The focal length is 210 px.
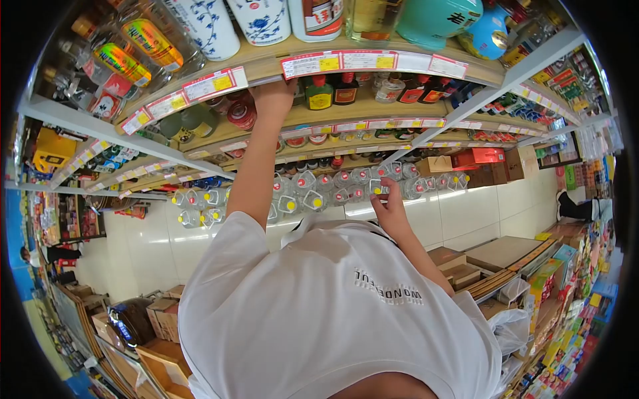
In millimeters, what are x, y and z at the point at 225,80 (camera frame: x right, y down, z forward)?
(-146, -190, 258)

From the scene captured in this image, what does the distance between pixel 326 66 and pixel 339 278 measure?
11.98 inches

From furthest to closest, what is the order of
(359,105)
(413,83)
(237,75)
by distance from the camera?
(359,105) > (413,83) > (237,75)

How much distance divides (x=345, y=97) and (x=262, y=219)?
0.373 m

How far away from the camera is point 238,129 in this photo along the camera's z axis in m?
0.539

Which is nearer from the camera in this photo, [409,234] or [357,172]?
[409,234]

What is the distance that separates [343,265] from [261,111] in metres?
0.324

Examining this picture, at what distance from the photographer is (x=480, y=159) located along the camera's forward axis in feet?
3.159

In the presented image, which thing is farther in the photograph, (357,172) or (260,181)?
(357,172)

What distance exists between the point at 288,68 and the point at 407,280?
14.54 inches

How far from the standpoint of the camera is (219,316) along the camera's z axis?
0.157m

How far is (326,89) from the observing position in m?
0.453

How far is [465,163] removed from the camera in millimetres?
1113

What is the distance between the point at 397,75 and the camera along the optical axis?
0.416 meters

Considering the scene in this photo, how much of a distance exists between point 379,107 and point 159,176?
3.537 ft

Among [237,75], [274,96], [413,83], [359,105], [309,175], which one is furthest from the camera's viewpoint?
[309,175]

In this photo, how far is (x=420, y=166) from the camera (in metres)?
1.246

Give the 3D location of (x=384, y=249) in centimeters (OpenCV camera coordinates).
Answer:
(12.6, 9.1, 36.6)

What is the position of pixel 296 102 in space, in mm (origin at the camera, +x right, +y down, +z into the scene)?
(-63, -286, 545)

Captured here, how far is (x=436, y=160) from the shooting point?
3.840 feet

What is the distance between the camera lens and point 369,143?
0.848m

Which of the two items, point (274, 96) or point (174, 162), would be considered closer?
point (274, 96)

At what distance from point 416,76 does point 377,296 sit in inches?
20.36
